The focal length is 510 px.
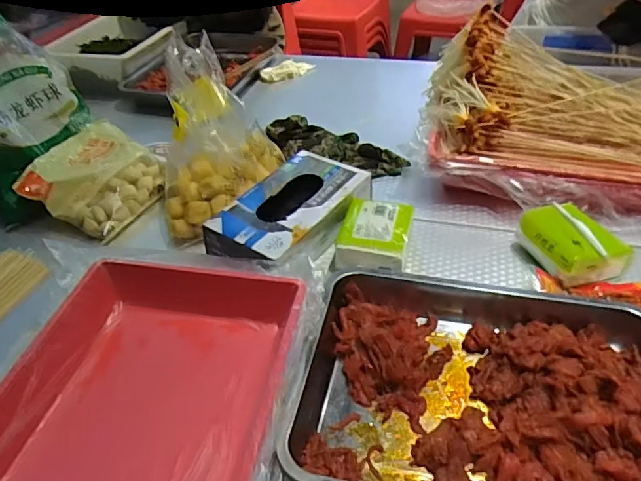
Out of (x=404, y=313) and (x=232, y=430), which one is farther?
(x=404, y=313)

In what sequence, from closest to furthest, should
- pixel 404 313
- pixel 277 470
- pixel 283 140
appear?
pixel 277 470 → pixel 404 313 → pixel 283 140

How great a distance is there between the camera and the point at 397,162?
848 millimetres

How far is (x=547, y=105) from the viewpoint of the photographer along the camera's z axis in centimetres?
79.8

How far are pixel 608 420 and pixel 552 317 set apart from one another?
0.14 meters

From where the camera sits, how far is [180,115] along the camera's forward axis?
0.72m

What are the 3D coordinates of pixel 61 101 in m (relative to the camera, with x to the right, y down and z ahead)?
(-0.428, -0.230, 0.824)

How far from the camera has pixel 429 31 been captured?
7.546 ft

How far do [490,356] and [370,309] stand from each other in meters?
0.14

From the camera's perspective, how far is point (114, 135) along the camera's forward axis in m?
0.83

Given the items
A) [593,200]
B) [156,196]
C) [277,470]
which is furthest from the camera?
[156,196]

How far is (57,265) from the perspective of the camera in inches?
22.77

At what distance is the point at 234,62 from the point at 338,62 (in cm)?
25.0

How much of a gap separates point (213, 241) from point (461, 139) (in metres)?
0.42

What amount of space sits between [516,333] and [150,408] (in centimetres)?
38.9

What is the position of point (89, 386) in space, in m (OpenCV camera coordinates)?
(-0.241, 0.153, 0.520)

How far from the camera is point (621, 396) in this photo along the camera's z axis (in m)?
0.48

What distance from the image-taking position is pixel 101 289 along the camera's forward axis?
58.4 cm

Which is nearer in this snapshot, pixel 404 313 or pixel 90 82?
pixel 404 313

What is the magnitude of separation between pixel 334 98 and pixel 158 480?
89.3 cm

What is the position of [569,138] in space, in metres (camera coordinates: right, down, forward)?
(0.393, -0.161, 0.813)

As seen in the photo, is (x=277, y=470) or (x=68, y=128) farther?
(x=68, y=128)

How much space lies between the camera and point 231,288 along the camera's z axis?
571 mm
